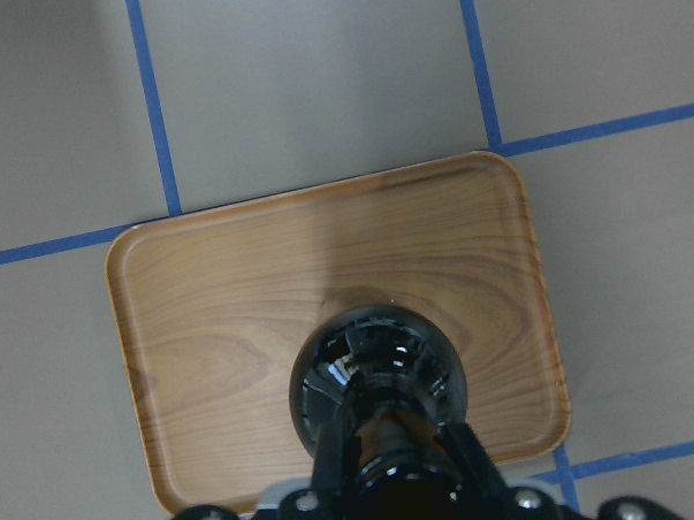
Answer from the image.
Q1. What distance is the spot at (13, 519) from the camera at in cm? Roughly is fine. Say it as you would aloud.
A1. forty-one centimetres

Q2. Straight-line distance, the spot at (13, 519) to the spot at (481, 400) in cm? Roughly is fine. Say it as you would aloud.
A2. thirty-seven centimetres

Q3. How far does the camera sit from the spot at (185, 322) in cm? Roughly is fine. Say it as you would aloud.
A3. forty centimetres

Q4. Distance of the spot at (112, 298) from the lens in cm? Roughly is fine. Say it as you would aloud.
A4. thirty-nine centimetres

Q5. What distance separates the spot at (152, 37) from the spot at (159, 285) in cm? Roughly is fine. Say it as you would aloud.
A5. nineteen centimetres

